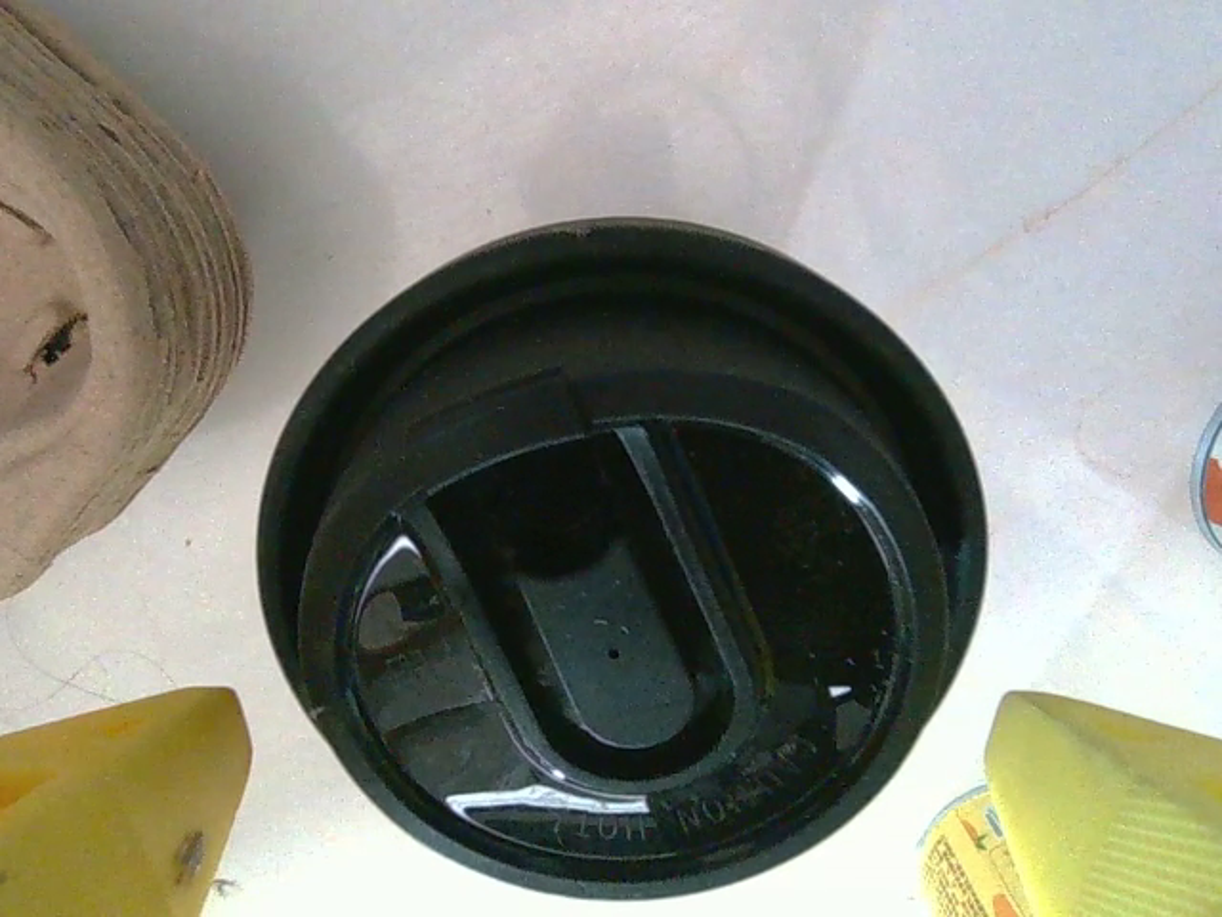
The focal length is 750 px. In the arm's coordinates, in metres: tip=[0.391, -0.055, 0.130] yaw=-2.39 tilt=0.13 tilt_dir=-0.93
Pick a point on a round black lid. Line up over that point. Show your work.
Round black lid: pixel (621, 530)
Going straight down, the gripper lands at: (618, 726)
Gap right in the image ≈ 0.000 m
Gap up in the image ≈ 0.028 m
Image right, in the arm's axes = (cos(yaw), sin(yaw)) = (cos(-2.39), sin(-2.39)) = (-0.731, -0.683)
Image up, in the arm's axes = (-sin(yaw), cos(yaw)) = (0.683, -0.731)
Move = gap right × image right + gap up × image up = 0.000 × (-0.731, -0.683) + 0.028 × (0.683, -0.731) = (0.019, -0.020) m
New position = tip + move = (0.391, -0.055) + (0.019, -0.020) = (0.410, -0.075) m
Length of the move = √(0.019² + (-0.020)²) = 0.028 m
Lined up to begin with (within 0.02 m)? 0.028 ≥ 0.02, so no
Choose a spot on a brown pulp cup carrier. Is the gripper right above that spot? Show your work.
Brown pulp cup carrier: pixel (125, 268)
Going straight down, the gripper lands at: (618, 726)
Gap right in the image ≈ -0.075 m
Gap up in the image ≈ 0.052 m
Image right, in the arm's axes = (cos(yaw), sin(yaw)) = (cos(-2.39), sin(-2.39)) = (-0.731, -0.683)
Image up, in the arm's axes = (-sin(yaw), cos(yaw)) = (0.683, -0.731)
Move = gap right × image right + gap up × image up = -0.075 × (-0.731, -0.683) + 0.052 × (0.683, -0.731) = (0.090, 0.013) m
New position = tip + move = (0.391, -0.055) + (0.090, 0.013) = (0.481, -0.042) m
Length of the move = √(0.090² + 0.013²) = 0.091 m
Lined up (within 0.02 m)? 0.091 ≥ 0.02, so no
